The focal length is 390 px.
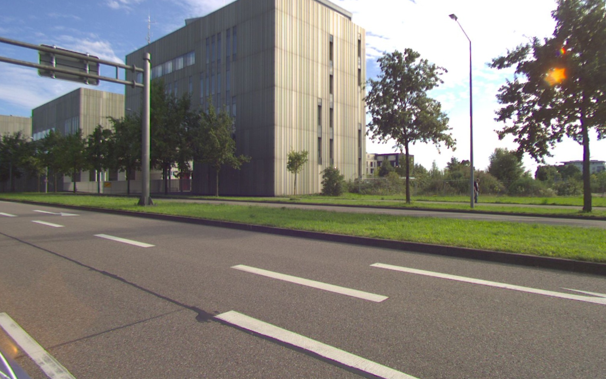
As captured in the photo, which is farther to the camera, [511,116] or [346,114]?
[346,114]

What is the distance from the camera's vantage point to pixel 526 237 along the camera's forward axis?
771cm

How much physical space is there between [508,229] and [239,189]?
40.3 m

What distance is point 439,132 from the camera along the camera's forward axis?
22833mm

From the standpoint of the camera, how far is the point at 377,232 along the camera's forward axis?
8953 mm

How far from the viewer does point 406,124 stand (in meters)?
23.2

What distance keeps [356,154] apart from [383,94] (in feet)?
102

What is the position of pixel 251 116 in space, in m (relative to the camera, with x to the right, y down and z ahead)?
(-5.95, -8.25, 45.81)

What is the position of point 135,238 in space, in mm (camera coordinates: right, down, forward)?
(-4240, 1184, 10228)

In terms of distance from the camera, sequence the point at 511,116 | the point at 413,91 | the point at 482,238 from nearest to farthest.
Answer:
the point at 482,238 → the point at 511,116 → the point at 413,91

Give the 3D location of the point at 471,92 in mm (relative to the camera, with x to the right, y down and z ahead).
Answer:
(9649, -5388, 21896)

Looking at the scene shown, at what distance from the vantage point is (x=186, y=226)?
12.6 meters

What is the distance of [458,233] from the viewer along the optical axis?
8.47 m

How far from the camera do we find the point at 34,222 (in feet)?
48.3

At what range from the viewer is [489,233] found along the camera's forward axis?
8294 mm

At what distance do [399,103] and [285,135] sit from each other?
2121 cm

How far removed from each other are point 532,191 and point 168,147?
139 feet

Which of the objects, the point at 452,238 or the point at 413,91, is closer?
the point at 452,238

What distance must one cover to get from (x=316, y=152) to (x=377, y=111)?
24096 millimetres

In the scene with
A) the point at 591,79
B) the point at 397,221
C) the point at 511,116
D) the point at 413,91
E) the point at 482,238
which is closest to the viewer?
the point at 482,238

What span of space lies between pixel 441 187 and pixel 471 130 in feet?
94.8

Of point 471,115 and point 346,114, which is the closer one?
point 471,115

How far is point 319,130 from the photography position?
48.6 meters
